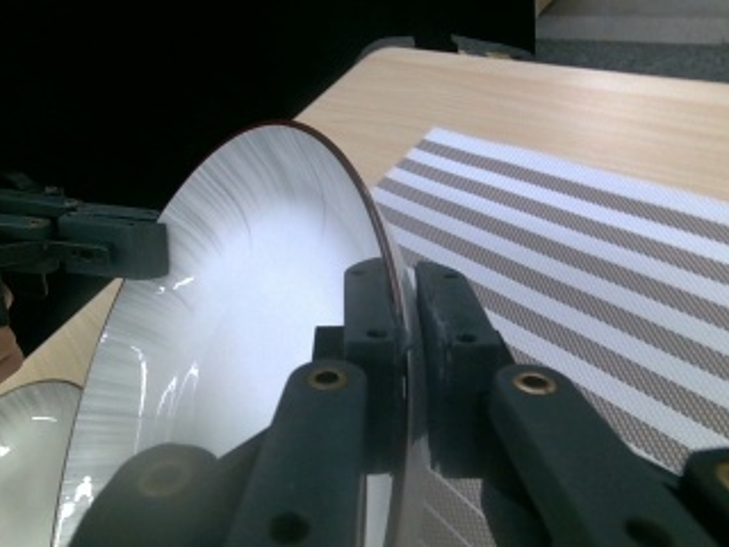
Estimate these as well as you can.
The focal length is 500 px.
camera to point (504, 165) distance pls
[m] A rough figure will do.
0.33 m
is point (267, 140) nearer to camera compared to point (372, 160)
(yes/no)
Yes
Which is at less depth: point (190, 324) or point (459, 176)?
Point (190, 324)
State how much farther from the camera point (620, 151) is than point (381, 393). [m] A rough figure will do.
0.23 m
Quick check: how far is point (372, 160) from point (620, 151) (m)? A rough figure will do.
0.18 m
